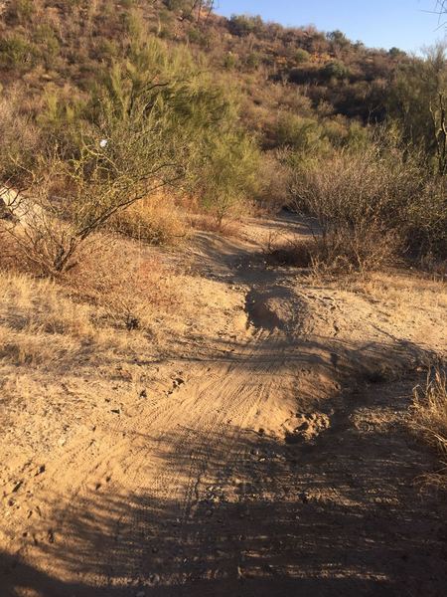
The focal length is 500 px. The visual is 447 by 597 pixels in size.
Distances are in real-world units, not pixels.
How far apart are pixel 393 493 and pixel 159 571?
166 centimetres

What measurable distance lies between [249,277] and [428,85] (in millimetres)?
20587

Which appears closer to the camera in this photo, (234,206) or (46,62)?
(234,206)

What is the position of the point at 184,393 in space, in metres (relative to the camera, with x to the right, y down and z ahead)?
(-0.38, 0.91, 4.78)

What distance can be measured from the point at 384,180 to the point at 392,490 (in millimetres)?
8322

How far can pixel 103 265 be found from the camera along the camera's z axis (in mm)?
7371

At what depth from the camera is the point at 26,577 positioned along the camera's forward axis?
2.87 meters

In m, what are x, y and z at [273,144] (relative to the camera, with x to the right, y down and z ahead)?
(2.93, -8.95, 29.16)

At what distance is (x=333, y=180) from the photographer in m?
10.3

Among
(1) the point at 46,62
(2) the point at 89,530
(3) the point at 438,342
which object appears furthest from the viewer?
(1) the point at 46,62

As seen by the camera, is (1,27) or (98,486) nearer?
(98,486)

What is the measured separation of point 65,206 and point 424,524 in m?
6.26

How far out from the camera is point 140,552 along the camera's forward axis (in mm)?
3086

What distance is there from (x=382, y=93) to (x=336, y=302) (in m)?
35.5

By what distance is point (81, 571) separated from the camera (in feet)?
9.66

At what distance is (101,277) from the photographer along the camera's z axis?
7.06 metres

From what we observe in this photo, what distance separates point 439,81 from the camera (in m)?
23.3

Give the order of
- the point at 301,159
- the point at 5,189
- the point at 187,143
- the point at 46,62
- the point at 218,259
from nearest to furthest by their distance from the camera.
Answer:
the point at 5,189, the point at 218,259, the point at 187,143, the point at 301,159, the point at 46,62

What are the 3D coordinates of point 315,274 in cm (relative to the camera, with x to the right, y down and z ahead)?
(167, -44, 909)

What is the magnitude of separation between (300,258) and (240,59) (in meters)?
38.0

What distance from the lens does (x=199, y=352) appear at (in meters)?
5.65

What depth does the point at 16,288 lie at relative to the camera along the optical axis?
642 cm
